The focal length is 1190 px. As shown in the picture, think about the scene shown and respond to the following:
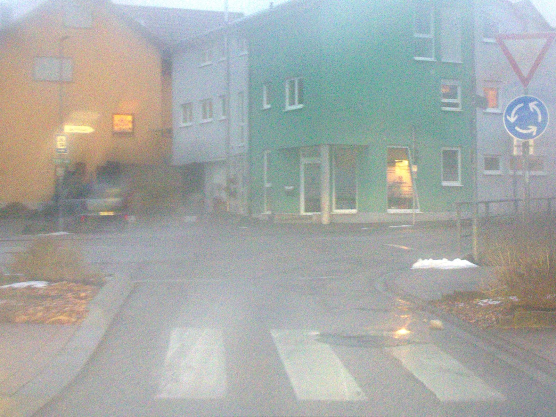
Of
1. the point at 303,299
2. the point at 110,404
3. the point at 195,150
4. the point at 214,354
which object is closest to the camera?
the point at 110,404

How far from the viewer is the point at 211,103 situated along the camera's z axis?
54.1m

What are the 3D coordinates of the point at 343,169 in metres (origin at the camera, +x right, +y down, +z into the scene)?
(2.48, -1.45, 44.83)

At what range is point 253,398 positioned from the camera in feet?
27.7

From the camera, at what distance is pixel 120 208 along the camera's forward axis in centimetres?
3944

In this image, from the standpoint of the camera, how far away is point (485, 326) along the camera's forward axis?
42.8ft

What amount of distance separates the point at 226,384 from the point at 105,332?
11.0ft

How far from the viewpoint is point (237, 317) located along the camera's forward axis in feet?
44.9

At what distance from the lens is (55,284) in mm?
15792

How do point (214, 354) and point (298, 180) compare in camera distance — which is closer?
point (214, 354)

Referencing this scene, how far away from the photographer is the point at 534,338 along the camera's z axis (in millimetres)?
12009

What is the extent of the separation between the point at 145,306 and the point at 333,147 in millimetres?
29041

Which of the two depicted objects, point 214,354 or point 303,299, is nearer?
point 214,354

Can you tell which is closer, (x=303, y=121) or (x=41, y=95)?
(x=303, y=121)

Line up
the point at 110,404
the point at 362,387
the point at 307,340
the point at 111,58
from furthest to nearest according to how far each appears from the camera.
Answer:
the point at 111,58 > the point at 307,340 > the point at 362,387 > the point at 110,404

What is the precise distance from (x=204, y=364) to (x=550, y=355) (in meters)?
3.06

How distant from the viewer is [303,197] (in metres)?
45.7

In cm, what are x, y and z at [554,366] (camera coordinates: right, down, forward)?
(236, 134, 1012)

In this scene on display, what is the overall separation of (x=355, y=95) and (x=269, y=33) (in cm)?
548

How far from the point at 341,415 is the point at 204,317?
5.63 m

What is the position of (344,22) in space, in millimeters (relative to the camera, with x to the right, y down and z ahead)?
(2418, -6737, 43262)

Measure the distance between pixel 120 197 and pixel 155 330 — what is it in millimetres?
27815

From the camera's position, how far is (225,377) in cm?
940
